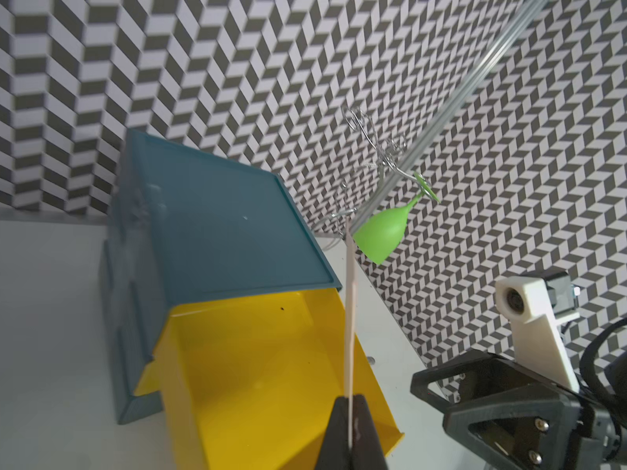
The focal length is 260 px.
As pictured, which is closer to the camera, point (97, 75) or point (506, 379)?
point (506, 379)

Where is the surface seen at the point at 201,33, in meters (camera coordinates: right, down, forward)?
(-0.153, -0.262, 0.387)

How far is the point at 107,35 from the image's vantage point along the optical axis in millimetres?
344

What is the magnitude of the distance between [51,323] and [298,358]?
12.09 inches

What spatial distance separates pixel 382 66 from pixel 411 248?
19.05 inches

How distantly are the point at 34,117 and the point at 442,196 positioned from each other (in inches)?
33.04

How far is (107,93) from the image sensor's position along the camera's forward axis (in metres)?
0.385

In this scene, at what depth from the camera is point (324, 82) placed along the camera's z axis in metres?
0.543

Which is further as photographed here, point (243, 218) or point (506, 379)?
point (243, 218)

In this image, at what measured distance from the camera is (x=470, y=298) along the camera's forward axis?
0.706m

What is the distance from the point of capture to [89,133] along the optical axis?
0.404m

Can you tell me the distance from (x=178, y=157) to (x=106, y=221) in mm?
266

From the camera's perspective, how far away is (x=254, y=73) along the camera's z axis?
462 mm

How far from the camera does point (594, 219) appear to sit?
0.544 m

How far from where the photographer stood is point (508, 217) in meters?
0.650

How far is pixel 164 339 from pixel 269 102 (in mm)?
437

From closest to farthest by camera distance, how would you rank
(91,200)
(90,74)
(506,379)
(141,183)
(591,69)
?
(506,379) → (141,183) → (90,74) → (91,200) → (591,69)

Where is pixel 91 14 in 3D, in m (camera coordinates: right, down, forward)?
(-0.249, -0.233, 0.326)

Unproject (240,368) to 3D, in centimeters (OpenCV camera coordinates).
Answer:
(-7.3, 12.8, 26.7)

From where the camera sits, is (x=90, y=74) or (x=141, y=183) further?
(x=90, y=74)

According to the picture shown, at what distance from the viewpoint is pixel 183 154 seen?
341 millimetres

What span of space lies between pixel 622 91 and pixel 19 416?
107.5cm

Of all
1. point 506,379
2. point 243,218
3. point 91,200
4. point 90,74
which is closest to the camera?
point 506,379
